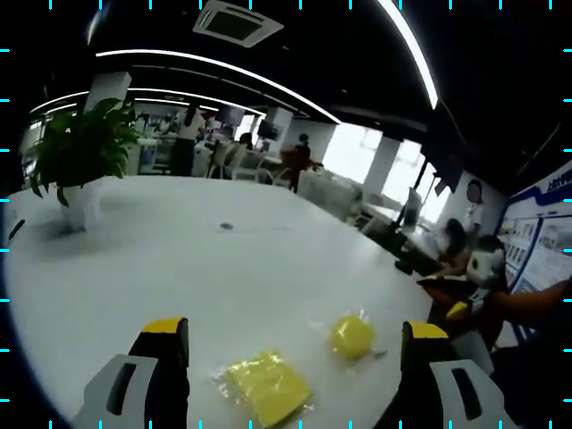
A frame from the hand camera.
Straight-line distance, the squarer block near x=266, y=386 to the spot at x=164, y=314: 18.8 cm.
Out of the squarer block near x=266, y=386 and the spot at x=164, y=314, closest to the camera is the squarer block near x=266, y=386.
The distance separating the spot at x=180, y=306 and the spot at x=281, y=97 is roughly 597.4 cm.
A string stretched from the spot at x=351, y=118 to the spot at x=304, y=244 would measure 530.4 cm.
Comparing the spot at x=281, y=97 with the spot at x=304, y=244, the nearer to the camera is the spot at x=304, y=244.
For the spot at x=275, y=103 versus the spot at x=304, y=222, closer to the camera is the spot at x=304, y=222.
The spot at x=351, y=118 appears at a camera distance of 448.7 cm.
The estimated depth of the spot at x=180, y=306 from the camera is 25.2 cm.
